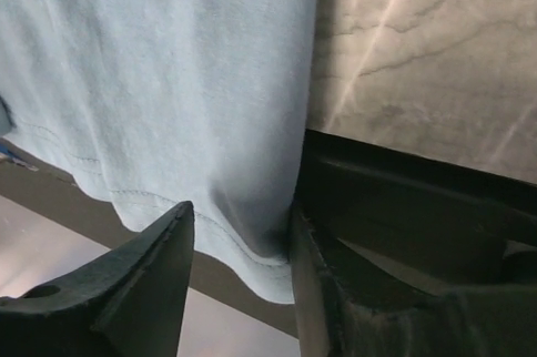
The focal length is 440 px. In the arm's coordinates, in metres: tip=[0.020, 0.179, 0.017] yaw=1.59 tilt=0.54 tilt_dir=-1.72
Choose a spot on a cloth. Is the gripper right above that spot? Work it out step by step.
Cloth: pixel (122, 34)
Where the gripper would land: (240, 213)
Gap right in the picture ≈ -0.046 m
Gap up in the picture ≈ 0.051 m
Picture right, in the arm's axes = (cos(yaw), sin(yaw)) = (cos(1.59), sin(1.59)) = (-0.019, 1.000)
Picture up, in the arm's axes = (-sin(yaw), cos(yaw)) = (-1.000, -0.019)
Move = gap right · picture right + gap up · picture up = -0.046 · (-0.019, 1.000) + 0.051 · (-1.000, -0.019) = (-0.050, -0.047) m
New position = tip + move = (0.020, 0.179) + (-0.050, -0.047) = (-0.030, 0.132) m
Distance to move = √((-0.050)² + (-0.047)²) = 0.069 m
Lined up (within 0.02 m)? 0.069 ≥ 0.02, so no
